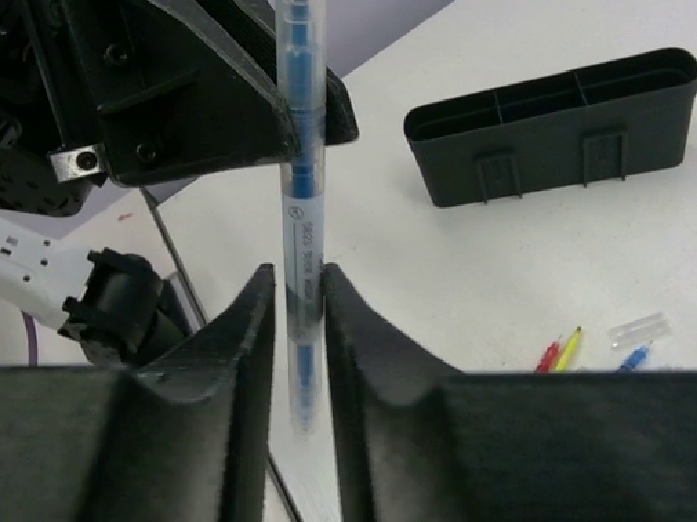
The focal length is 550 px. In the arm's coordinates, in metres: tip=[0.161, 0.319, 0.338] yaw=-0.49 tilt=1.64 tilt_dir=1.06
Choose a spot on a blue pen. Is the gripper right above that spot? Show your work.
Blue pen: at (642, 352)
Spot straight below the gripper: (299, 264)
Offset right in the image ≈ 0.139 m
Offset up in the image ≈ 0.106 m, after correcting for the viewing angle (in raw pixels, the point is below the landing spot)
Image right, in the arm's axes = (cos(yaw), sin(yaw)) = (cos(-0.49), sin(-0.49)) = (0.882, -0.471)
Image up, in the arm's axes = (-sin(yaw), cos(yaw)) = (0.471, 0.882)
Move = offset right × image right + offset up × image up = 0.139 × (0.882, -0.471) + 0.106 × (0.471, 0.882) = (0.173, 0.028) m
Target = tip + move = (0.161, 0.319) + (0.173, 0.028) = (0.334, 0.347) m
Distance to move = √(0.173² + 0.028²) = 0.175 m
Lined up (within 0.02 m)? 0.175 ≥ 0.02, so no
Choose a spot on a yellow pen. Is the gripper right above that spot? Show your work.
Yellow pen: at (574, 339)
Spot straight below the gripper: (299, 264)
Offset right in the image ≈ 0.098 m
Offset up in the image ≈ 0.125 m, after correcting for the viewing angle (in raw pixels, the point is below the landing spot)
Image right, in the arm's axes = (cos(yaw), sin(yaw)) = (cos(-0.49), sin(-0.49)) = (0.882, -0.471)
Image up, in the arm's axes = (-sin(yaw), cos(yaw)) = (0.471, 0.882)
Move = offset right × image right + offset up × image up = 0.098 × (0.882, -0.471) + 0.125 × (0.471, 0.882) = (0.145, 0.064) m
Target = tip + move = (0.161, 0.319) + (0.145, 0.064) = (0.306, 0.383) m
Distance to move = √(0.145² + 0.064²) = 0.158 m
Lined up (within 0.02 m)? 0.158 ≥ 0.02, so no
